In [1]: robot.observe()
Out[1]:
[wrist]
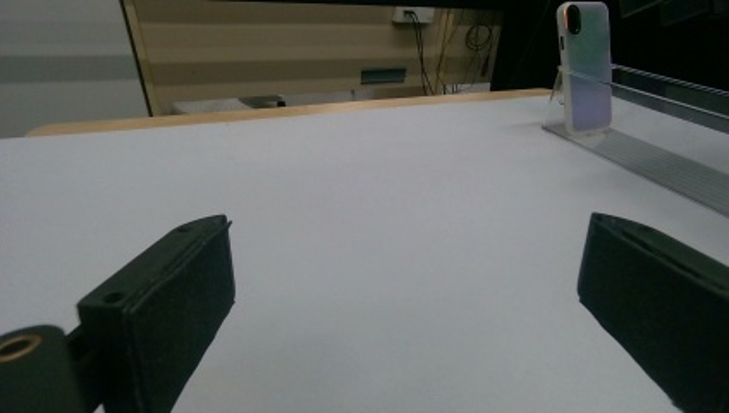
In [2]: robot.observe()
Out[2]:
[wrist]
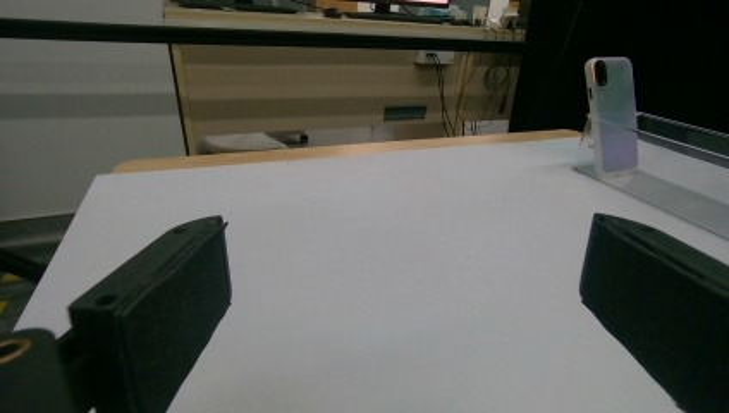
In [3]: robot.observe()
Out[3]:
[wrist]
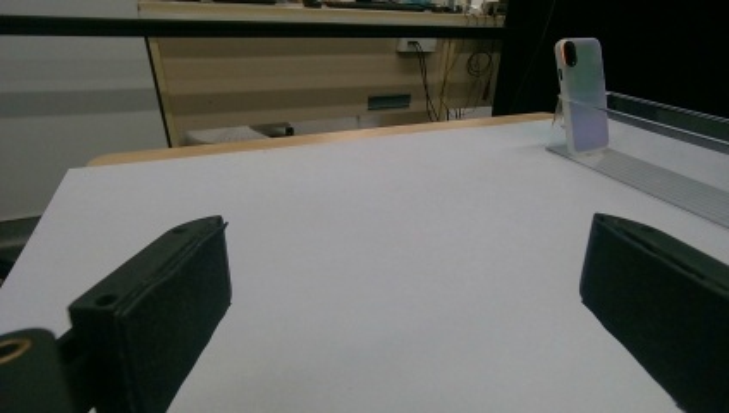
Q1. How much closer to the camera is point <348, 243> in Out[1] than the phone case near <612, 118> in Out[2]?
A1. 22 cm

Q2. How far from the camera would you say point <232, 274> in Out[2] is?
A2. ~26 cm

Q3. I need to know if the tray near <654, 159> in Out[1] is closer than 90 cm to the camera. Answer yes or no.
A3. Yes

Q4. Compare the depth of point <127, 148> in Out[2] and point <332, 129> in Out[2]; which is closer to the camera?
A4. Point <127, 148> in Out[2]

